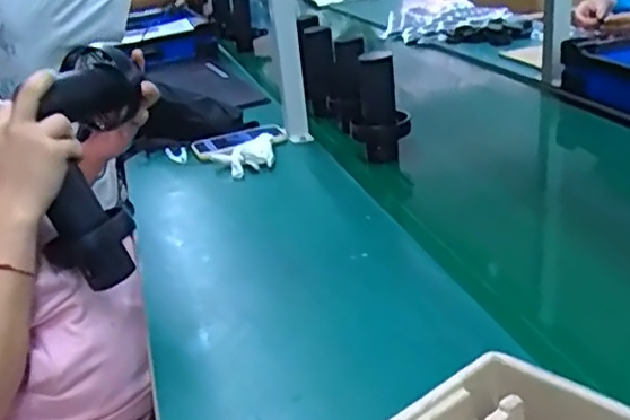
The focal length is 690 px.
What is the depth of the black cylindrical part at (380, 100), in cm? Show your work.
Edge pixels: (389, 51), (376, 163)
True span ≈ 18.7 cm
Span in pixels = √((389 − 376)² + (163 − 51)²) = 113 px
Depth = focal length × true span ÷ span in pixels = 690 × 18.7 ÷ 113 = 114.2 cm
